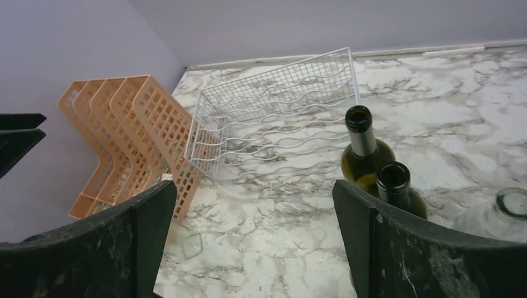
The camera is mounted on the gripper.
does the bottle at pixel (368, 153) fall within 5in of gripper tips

no

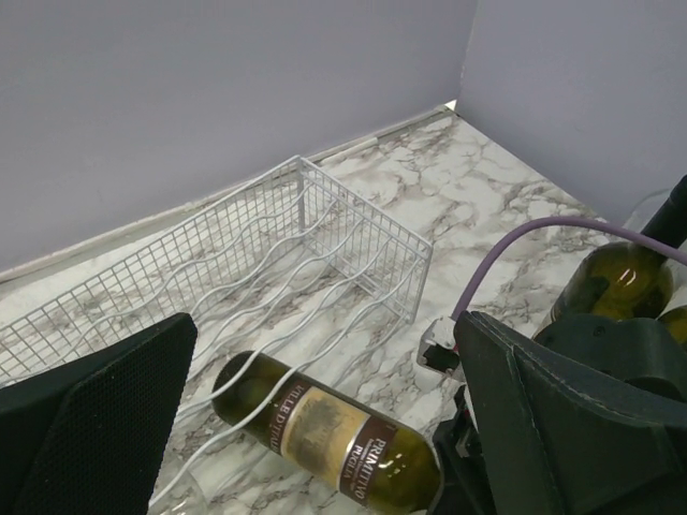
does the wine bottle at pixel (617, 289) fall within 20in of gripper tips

yes

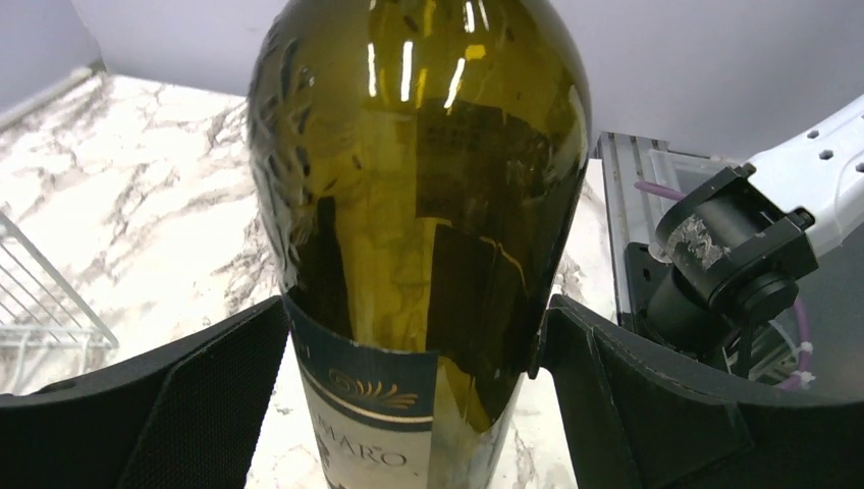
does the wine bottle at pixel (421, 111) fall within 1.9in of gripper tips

no

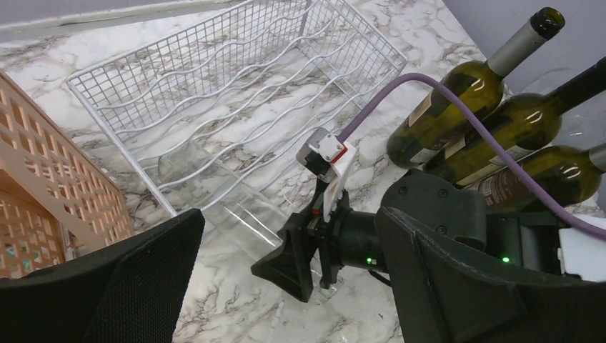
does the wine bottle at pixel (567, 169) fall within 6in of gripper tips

no

